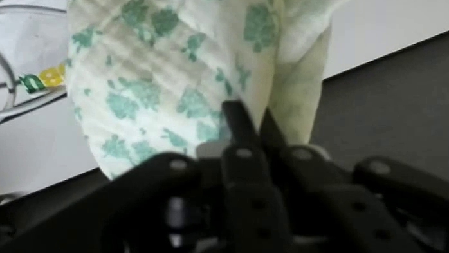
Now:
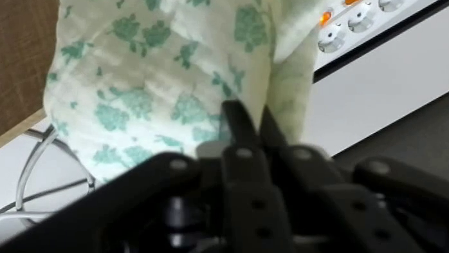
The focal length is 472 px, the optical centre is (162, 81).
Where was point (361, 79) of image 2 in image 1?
hidden
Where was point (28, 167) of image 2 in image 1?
out of view
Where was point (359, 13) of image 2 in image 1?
out of view
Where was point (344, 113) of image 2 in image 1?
hidden
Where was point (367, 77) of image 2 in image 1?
hidden
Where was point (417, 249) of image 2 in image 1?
on the gripper
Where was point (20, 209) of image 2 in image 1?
out of view
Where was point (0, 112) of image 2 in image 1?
out of view
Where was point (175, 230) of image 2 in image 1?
on the gripper
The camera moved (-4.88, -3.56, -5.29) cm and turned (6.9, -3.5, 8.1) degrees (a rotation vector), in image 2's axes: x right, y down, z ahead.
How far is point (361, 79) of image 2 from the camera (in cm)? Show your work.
In image 1: hidden, so can't triangulate
Estimated depth ≈ 67.1 cm
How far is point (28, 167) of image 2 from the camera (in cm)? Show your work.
In image 1: out of view, so can't triangulate
Estimated depth ≈ 61.9 cm
